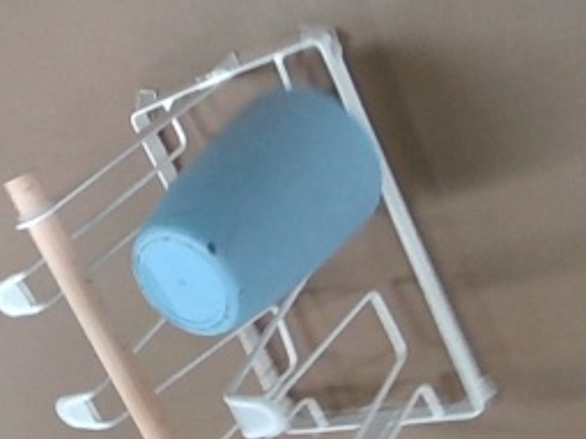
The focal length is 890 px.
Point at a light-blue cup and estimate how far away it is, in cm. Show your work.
Location: (283, 185)
Edge pixels: (159, 310), (351, 118)
Size in the image = sqrt((351 - 159)**2 + (310 - 118)**2) = 272 px
Actual size ~ 12.0 cm
Distance = focal length * actual size / size in the image = 890 * 12.0 / 272 = 39.3 cm
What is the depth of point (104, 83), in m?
0.53
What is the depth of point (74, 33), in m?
0.53
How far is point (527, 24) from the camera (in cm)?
39.2
